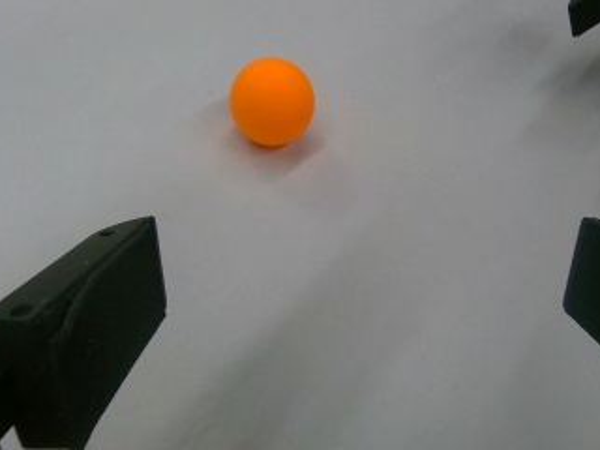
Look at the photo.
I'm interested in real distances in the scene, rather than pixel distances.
d(the point at (368,267), the point at (252,394))	3 inches
d(the point at (509,34), the point at (539,188))	6 inches
d(the point at (4,137), the point at (248,411))	7 inches
the point at (539,188) depth value	8 inches
estimated depth of the point at (4,137)	8 inches
the point at (248,411) or the point at (25,293) farther away	the point at (248,411)
the point at (368,267) camera distance	7 inches
the point at (252,394) depth from viewpoint	6 inches
